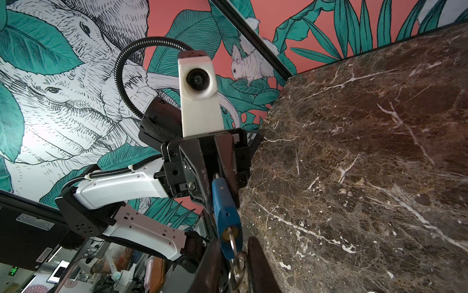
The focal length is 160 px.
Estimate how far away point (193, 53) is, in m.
0.157
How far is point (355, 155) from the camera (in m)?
0.352
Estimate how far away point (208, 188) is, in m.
0.132
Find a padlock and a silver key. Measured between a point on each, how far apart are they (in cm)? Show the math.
Padlock: pixel (225, 208), depth ~ 9.4 cm
Silver key: pixel (231, 239), depth ~ 8.9 cm
Difference in the image plane ~ 1.5 cm
Depth difference = 9.4 - 8.9 = 0.5 cm
Total distance = sqrt(difference in the image plane**2 + depth difference**2) = sqrt(1.5**2 + 0.5**2) = 1.6 cm
